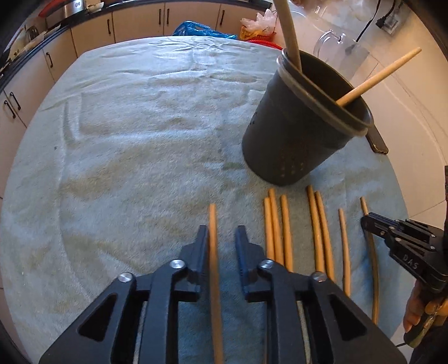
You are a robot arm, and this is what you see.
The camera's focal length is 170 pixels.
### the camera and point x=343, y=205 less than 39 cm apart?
yes

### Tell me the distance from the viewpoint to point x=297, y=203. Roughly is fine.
16 cm

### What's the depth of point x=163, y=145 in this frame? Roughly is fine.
15 cm

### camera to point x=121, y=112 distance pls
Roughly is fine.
16 cm

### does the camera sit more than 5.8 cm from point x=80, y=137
yes

